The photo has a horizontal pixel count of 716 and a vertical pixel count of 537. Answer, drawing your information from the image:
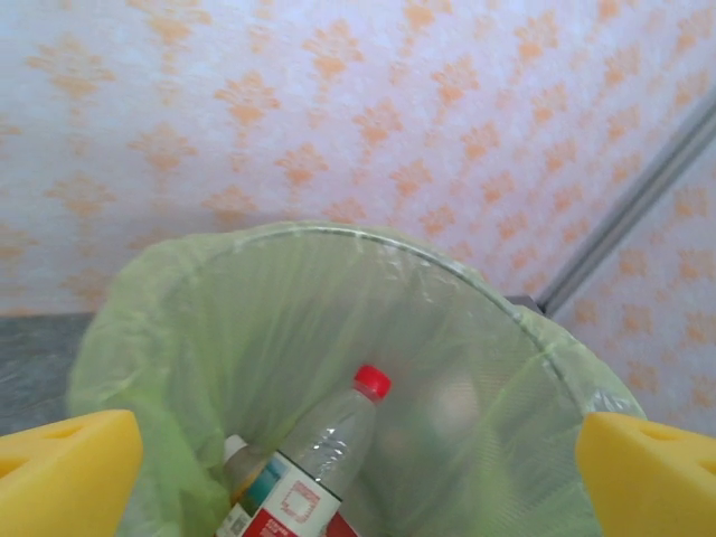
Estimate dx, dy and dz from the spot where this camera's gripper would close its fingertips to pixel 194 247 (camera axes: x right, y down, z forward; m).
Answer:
(-0.092, -0.047, 0.159)

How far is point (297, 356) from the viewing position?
1.228ft

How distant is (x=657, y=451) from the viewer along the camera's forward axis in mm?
72

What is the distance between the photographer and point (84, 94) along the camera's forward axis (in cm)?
37.0

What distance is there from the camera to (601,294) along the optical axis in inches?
30.61

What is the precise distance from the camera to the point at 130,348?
195mm

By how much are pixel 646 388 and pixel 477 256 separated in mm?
349

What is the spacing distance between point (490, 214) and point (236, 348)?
44.8 cm

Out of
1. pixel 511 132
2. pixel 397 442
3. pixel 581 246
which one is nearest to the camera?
pixel 397 442

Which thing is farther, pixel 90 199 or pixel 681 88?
pixel 681 88

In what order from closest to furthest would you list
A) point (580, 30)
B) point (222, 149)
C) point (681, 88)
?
point (222, 149), point (580, 30), point (681, 88)

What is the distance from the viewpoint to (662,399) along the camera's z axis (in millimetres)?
683

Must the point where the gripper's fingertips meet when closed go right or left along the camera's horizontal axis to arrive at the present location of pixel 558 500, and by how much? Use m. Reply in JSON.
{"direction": "right", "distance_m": 0.114}

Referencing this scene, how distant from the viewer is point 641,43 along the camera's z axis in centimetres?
51.1

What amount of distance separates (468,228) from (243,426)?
0.42 meters

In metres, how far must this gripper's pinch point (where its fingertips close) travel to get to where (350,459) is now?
0.28

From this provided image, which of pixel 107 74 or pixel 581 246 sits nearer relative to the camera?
pixel 107 74

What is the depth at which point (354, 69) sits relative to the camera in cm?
42.8

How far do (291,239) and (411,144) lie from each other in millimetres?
265

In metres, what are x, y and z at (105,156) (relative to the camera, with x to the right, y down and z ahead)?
(-0.232, -0.107, 0.410)

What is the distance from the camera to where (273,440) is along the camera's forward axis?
0.41 metres

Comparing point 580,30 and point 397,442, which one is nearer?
point 397,442

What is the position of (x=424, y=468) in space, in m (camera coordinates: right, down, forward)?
(0.064, 0.175, 0.387)

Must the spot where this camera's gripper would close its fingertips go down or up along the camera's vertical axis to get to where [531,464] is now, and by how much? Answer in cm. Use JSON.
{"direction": "down", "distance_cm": 8.8}

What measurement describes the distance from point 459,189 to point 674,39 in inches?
11.89

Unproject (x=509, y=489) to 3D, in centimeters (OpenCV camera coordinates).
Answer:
(10.5, 14.7, 29.2)

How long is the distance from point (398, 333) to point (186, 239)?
0.19m
